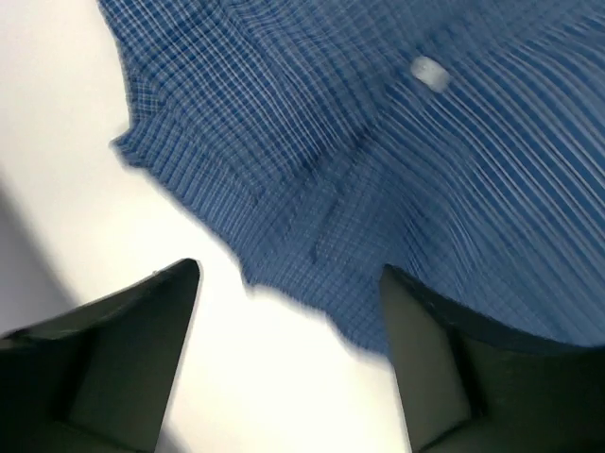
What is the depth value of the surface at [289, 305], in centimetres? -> approx. 30.1 centimetres
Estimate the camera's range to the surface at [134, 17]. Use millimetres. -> approx. 237 millimetres
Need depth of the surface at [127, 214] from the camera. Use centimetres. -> approx. 30.0 centimetres
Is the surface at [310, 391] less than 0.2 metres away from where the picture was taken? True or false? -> false
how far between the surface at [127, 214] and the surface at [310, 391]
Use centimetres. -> approx. 21.6 centimetres
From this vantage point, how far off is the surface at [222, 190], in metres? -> approx. 0.270 metres
